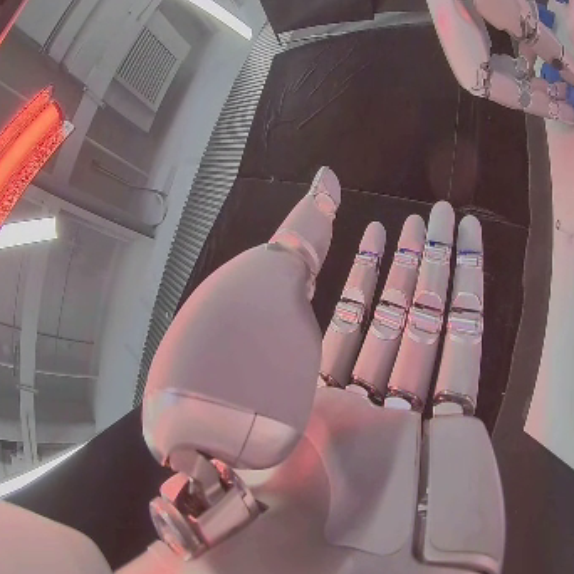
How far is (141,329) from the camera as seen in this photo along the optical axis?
4.717ft

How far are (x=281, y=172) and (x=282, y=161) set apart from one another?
1.68 inches

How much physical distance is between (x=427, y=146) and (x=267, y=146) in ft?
2.42

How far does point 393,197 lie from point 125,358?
6.268ft

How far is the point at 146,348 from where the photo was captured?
1.37m

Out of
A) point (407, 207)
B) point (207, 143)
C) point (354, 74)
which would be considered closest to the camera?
point (407, 207)

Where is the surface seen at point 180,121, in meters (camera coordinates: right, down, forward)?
(-0.923, -1.091, 1.588)

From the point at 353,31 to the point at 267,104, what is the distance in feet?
1.92

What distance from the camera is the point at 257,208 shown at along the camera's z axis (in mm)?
994

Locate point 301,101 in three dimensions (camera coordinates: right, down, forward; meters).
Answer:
(0.063, -0.725, 0.955)

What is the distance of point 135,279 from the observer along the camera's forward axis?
1.55m

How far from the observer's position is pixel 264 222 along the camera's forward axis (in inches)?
37.67

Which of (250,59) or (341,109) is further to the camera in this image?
(250,59)

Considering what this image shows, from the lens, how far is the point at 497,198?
45.8cm

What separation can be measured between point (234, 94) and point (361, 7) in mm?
954

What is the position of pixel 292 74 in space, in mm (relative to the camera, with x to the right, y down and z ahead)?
(21, -930, 1021)

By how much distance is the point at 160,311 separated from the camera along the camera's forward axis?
4.425 ft

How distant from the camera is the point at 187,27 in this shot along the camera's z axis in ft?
4.67

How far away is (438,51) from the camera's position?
59.5cm

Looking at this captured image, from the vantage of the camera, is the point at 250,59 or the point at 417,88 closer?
the point at 417,88

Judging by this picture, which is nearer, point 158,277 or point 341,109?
point 341,109

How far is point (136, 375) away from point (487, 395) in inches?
73.25

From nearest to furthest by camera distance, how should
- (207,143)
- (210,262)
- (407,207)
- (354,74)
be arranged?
(407,207), (354,74), (210,262), (207,143)
